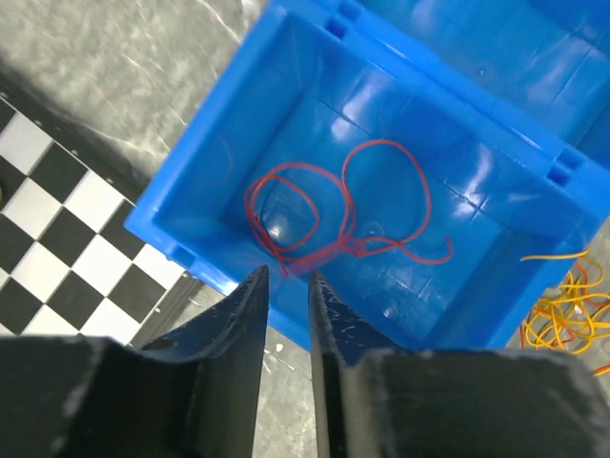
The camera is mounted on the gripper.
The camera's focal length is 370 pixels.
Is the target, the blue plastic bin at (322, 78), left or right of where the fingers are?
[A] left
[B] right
[B]
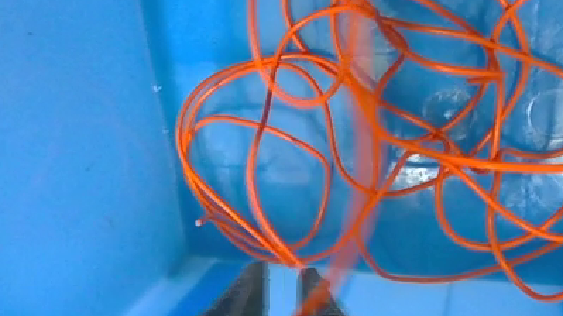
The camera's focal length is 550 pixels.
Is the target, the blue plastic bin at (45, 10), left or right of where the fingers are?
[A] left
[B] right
[A]
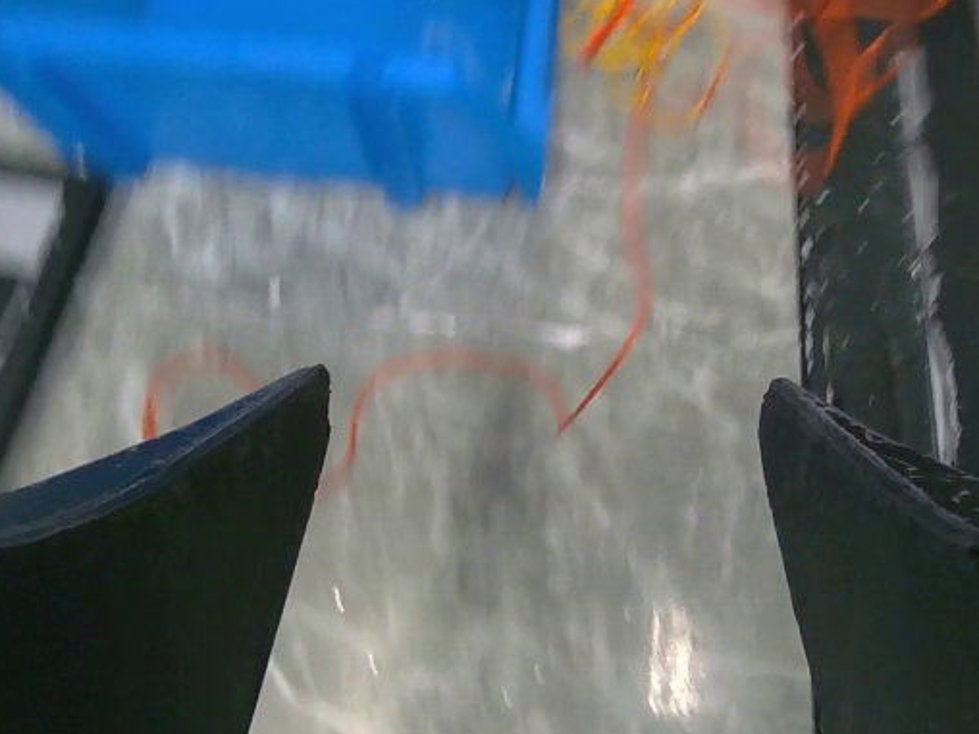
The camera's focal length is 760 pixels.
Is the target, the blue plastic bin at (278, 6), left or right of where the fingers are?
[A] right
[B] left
[B]
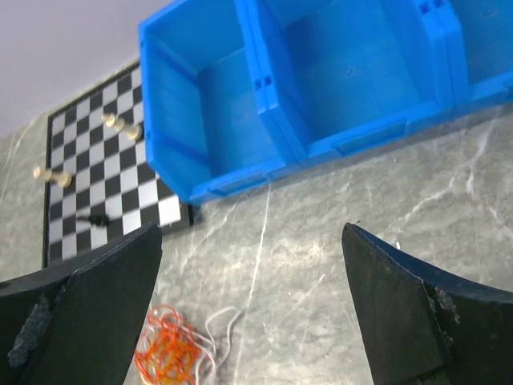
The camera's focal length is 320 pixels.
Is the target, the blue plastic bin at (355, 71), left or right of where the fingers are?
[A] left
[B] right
[B]
